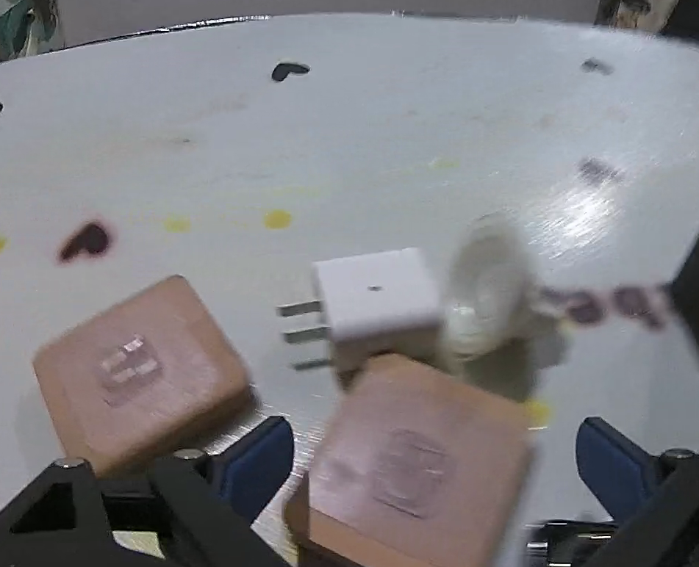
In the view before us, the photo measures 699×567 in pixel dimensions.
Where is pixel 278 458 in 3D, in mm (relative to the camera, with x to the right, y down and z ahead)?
(-18, 41, 124)

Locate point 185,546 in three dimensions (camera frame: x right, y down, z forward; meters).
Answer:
(-0.028, 0.042, 0.079)

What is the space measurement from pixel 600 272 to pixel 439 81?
0.634ft

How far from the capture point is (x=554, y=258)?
248mm

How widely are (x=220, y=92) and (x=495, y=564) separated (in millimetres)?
325

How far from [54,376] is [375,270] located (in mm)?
129

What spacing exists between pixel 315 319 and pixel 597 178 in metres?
0.189

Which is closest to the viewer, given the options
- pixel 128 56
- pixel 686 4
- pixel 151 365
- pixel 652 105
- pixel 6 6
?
pixel 151 365

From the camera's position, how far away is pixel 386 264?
0.678ft

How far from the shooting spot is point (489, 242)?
200mm

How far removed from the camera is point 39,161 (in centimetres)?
30.3

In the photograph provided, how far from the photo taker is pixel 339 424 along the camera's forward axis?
0.173 m

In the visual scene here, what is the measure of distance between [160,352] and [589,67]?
398 mm

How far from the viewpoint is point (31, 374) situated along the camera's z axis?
202mm

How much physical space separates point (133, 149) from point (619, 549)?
12.58 inches

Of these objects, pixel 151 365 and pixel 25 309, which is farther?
pixel 25 309

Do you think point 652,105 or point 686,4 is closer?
point 652,105

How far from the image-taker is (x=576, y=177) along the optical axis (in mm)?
293

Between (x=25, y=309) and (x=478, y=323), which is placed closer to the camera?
(x=478, y=323)

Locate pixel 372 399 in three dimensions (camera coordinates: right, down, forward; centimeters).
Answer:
(0.7, 3.9, 17.9)

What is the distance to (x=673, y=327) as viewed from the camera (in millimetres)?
219

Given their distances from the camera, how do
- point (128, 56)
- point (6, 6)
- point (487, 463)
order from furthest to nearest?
1. point (6, 6)
2. point (128, 56)
3. point (487, 463)

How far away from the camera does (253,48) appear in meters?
0.398
